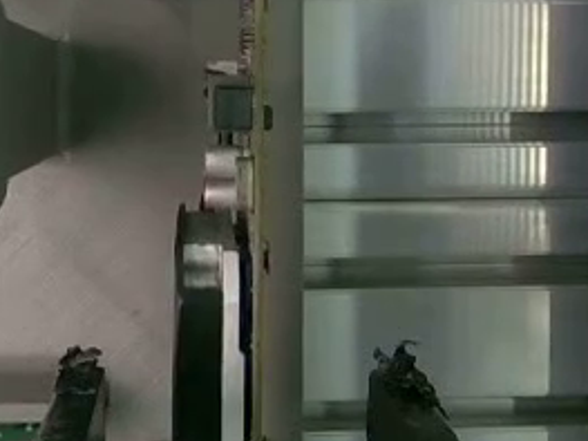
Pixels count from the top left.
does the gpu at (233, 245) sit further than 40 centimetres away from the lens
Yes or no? No.
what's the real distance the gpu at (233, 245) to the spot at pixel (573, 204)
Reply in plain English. Best guess: 12.6 centimetres.
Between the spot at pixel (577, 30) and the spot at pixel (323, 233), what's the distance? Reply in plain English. About 8.9 centimetres apart.
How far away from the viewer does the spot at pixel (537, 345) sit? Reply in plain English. The depth is 25.6 centimetres.
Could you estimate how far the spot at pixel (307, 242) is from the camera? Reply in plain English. Approximately 24.5 centimetres.
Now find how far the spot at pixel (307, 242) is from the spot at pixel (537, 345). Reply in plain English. It's about 7.0 centimetres.
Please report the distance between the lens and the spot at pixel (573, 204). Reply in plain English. Approximately 25.1 centimetres.
